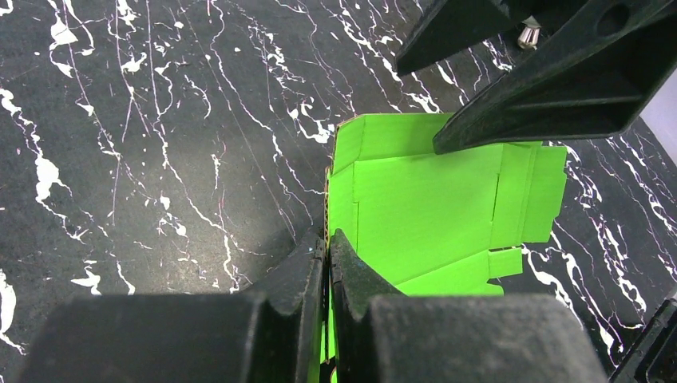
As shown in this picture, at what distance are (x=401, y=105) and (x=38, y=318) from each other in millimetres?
316

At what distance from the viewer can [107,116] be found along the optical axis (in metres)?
0.23

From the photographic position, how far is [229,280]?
8.91 inches

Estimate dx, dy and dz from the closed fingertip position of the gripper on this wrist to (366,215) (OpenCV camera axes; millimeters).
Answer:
(19, -8, 20)

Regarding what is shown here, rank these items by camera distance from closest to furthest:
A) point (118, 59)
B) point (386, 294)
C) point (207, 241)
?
point (386, 294), point (207, 241), point (118, 59)

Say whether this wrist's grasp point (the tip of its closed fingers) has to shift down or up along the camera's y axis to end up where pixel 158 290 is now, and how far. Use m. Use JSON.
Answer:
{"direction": "down", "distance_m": 0.041}

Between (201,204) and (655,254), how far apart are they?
0.52m

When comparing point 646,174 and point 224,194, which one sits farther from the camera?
point 646,174

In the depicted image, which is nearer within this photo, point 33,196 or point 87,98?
point 33,196

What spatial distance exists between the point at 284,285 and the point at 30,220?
0.20 meters

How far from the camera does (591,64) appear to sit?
0.13 m

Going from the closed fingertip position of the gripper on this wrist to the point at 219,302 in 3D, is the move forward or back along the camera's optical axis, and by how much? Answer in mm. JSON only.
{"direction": "back", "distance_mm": 116}

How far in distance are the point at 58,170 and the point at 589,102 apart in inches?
11.18

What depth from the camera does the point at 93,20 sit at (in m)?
0.25

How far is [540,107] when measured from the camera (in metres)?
0.14

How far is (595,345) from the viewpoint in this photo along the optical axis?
1.075 feet

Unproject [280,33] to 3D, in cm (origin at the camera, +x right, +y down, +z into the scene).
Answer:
(-4.8, -14.8, 31.6)

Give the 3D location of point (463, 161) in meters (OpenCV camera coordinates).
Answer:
(0.079, -0.020, 0.207)

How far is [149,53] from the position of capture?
26.1 cm

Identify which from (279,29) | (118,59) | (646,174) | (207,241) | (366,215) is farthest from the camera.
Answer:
(646,174)

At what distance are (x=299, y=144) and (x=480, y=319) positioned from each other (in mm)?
259

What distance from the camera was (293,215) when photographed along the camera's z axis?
0.849 ft

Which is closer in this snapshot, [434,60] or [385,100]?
[434,60]

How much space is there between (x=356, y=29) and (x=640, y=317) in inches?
16.94

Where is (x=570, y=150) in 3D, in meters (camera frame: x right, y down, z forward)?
(0.297, -0.056, 0.426)

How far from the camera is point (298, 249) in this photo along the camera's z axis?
0.12 m

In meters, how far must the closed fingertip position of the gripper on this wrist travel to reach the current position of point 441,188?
0.09
